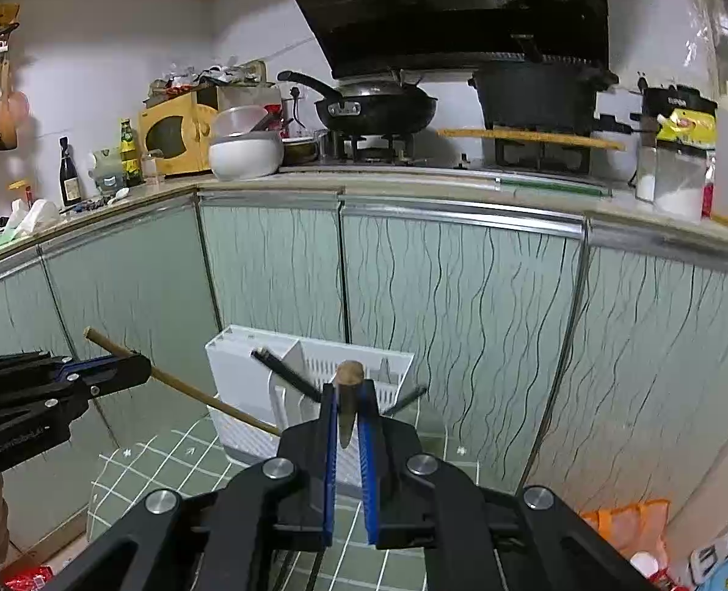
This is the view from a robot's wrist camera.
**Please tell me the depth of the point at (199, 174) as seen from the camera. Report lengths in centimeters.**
Approximately 111.4 centimeters.

